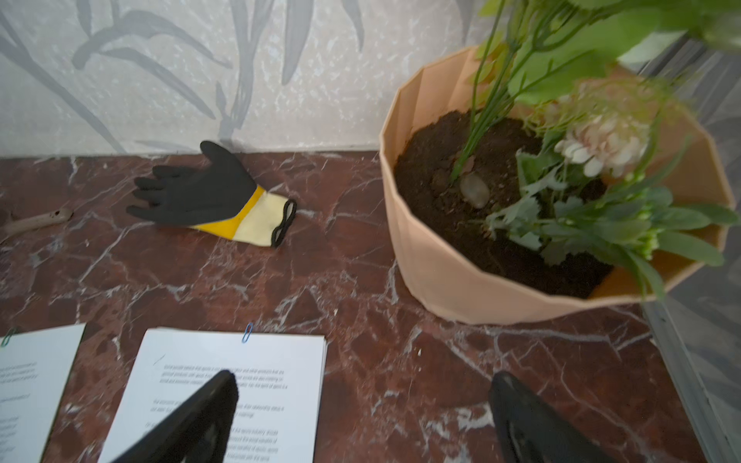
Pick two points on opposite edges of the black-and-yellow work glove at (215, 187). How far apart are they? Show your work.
True span ~ 12.4 cm
Endpoints: (206, 231), (224, 148)
Span in the image = sqrt((224 - 206)**2 + (231 - 148)**2) = 85 px
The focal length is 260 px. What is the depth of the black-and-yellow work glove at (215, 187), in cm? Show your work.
Depth = focal length * true span / span in the image = 260 * 12.4 / 85 = 37.9 cm
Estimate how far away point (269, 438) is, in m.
0.257
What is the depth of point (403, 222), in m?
0.160
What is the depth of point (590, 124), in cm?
15.7
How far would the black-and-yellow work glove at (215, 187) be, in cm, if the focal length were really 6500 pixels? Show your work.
Depth = focal length * true span / span in the image = 6500 * 12.4 / 85 = 948.2 cm
